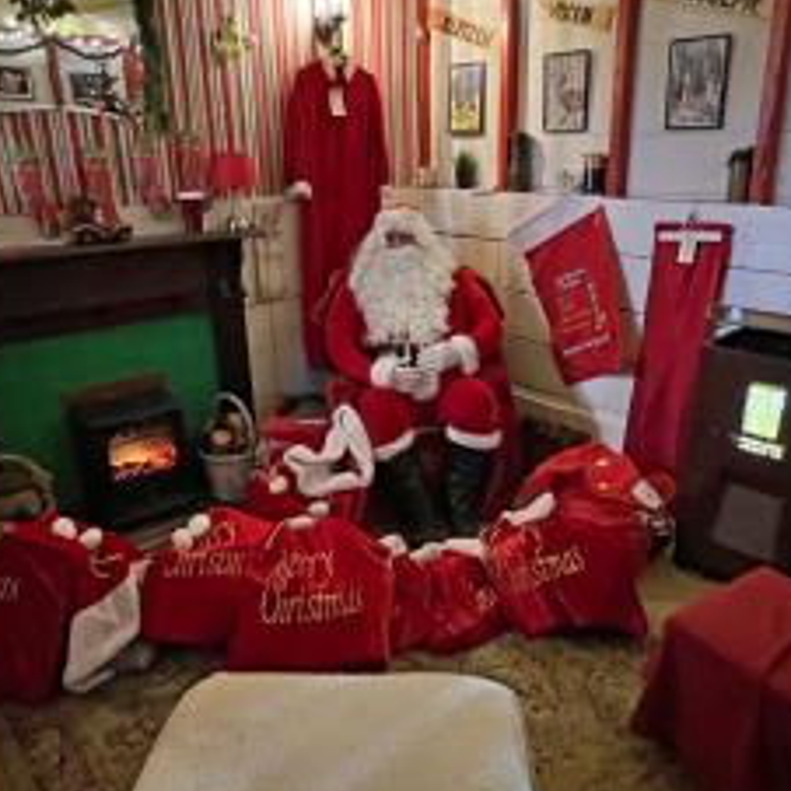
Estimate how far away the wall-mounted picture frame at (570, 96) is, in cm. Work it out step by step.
Edge pixels: (567, 50), (567, 134)
Physical size ≈ 35.4 cm
Size in the image = 134 - 50 = 84 px
Focal length ≈ 720 px
Depth = focal length * physical size / size in the image = 720 * 35.4 / 84 = 303.4 cm
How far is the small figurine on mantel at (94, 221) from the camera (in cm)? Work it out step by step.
Edge pixels: (64, 228), (132, 228)
Physical size ≈ 25.2 cm
Size in the image = 132 - 64 = 68 px
Depth = focal length * physical size / size in the image = 720 * 25.2 / 68 = 266.8 cm
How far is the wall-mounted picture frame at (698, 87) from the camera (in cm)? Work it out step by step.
Edge pixels: (701, 34), (695, 130)
Physical size ≈ 35.0 cm
Size in the image = sqrt((701 - 695)^2 + (130 - 34)^2) = 96 px
Depth = focal length * physical size / size in the image = 720 * 35.0 / 96 = 262.5 cm
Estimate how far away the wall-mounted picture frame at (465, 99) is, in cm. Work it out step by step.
Edge pixels: (467, 61), (466, 137)
Physical size ≈ 35.9 cm
Size in the image = sqrt((467 - 466)^2 + (137 - 61)^2) = 76 px
Depth = focal length * physical size / size in the image = 720 * 35.9 / 76 = 340.1 cm
